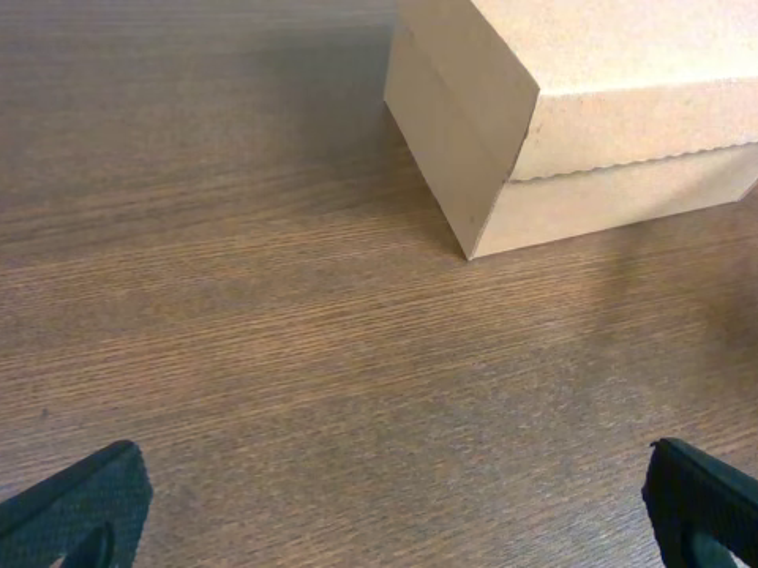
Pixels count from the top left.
How far to go forward till I'm level with the box seen at [597, 115]?
13.1 cm
Determine the left-right offset of the box seen at [597, 115] from the fingertips.
right 7.4 cm
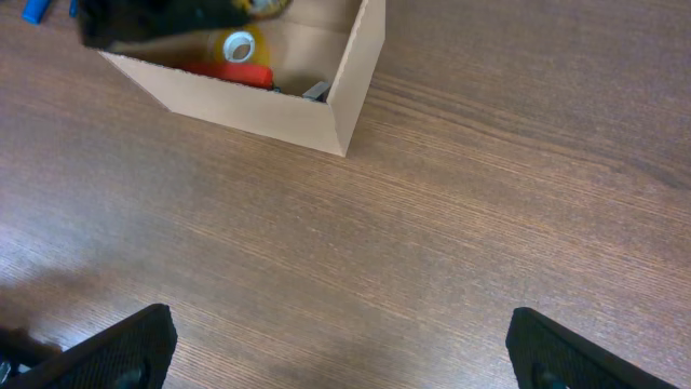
How far to go forward till I'm level with the box seen at [327, 32]?
32.9 cm
Determine the left-right offset of the box seen at [327, 32] from the fingertips.
left 1.8 cm
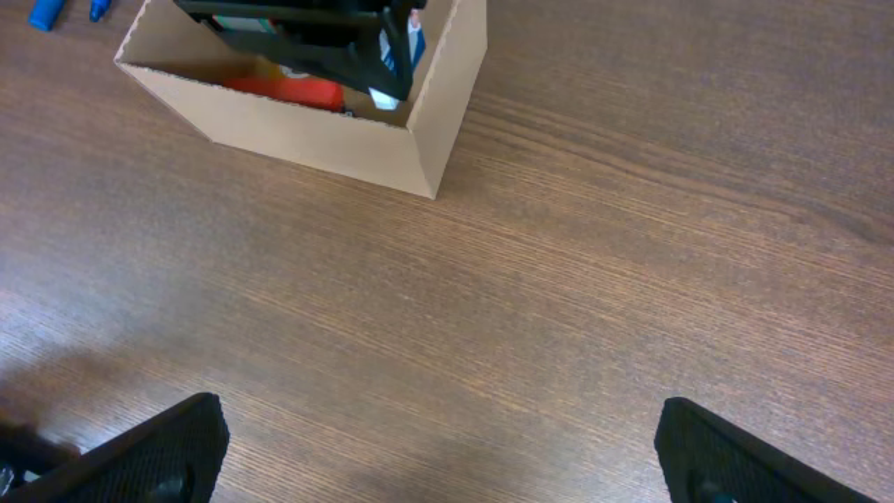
How far to go forward till I'm level with the box seen at [380, 147]?
19.4 cm
Determine the left-right offset of the box seen at [380, 147] from the fingertips.
left 3.8 cm
